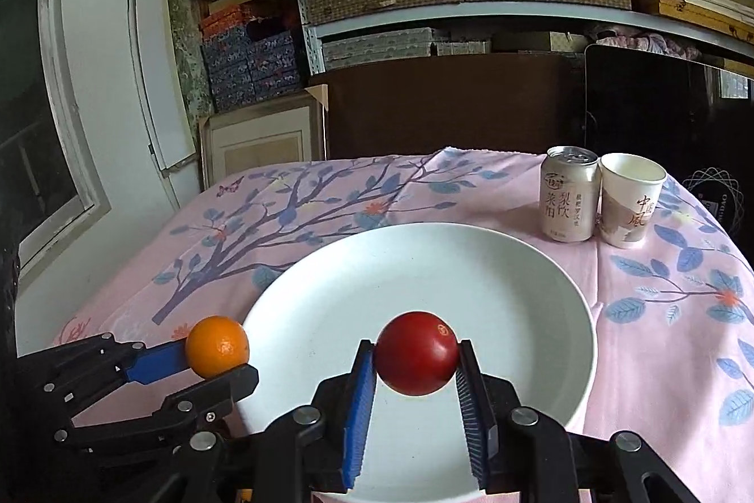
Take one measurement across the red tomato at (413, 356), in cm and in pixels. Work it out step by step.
Actual span ≈ 2.8 cm
Opposite edges: (389, 385), (443, 322)
Span in pixels = √((443 - 389)² + (385 - 322)²) = 83 px
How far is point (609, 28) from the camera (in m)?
0.815
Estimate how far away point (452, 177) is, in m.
0.493
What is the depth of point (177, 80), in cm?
109.5
